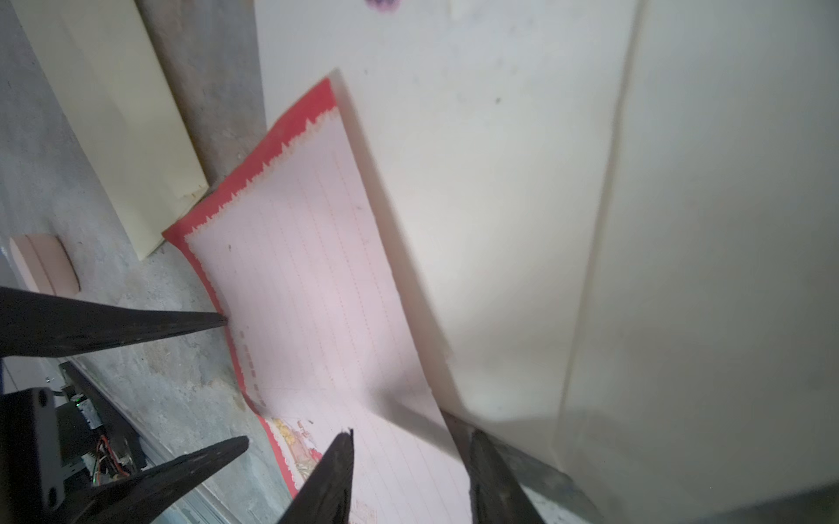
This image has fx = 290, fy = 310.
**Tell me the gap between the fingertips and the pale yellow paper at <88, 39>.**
210 mm

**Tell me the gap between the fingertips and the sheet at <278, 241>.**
84 mm

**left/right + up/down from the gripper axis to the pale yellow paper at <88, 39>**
left by 138 mm, up by 120 mm

